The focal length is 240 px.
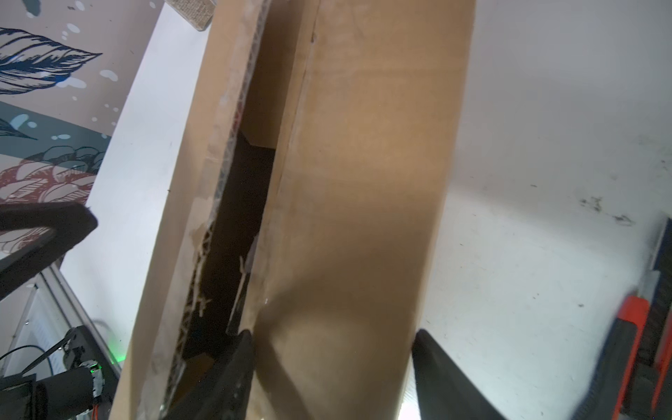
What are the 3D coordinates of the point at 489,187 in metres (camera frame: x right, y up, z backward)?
(0.138, 0.016, -0.210)

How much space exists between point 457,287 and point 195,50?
50.7 centimetres

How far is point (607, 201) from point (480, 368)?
157 millimetres

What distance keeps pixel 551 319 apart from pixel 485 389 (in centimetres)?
7.4

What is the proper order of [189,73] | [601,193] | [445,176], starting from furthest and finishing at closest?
1. [189,73]
2. [601,193]
3. [445,176]

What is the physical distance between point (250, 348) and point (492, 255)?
0.202 m

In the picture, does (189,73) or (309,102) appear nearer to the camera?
(309,102)

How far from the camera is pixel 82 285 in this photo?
44.5 centimetres

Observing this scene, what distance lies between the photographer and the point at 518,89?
8.29 inches

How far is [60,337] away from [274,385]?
640mm

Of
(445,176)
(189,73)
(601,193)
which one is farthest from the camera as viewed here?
(189,73)

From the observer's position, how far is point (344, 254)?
0.263 ft

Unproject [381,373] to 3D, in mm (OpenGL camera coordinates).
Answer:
(14, -48, -73)

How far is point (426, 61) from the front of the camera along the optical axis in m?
0.078

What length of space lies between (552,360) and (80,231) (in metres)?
0.314

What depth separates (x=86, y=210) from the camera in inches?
4.46

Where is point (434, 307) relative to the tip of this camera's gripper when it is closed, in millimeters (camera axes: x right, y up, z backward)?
(91, -36, -120)

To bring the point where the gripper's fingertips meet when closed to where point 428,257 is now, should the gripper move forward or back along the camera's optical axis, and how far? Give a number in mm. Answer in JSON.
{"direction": "back", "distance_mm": 20}

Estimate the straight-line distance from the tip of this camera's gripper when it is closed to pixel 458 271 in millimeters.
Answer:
161

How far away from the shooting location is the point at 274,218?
91 mm

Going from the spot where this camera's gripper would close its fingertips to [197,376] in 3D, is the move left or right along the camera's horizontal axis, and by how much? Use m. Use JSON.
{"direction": "left", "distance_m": 0.057}

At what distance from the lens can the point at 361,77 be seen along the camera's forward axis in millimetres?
84

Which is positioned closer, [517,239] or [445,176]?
[445,176]

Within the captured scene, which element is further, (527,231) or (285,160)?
(527,231)

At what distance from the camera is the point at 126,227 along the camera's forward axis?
0.414m

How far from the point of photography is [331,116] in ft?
0.283

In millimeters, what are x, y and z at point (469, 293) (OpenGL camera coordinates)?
(118, -71, -205)
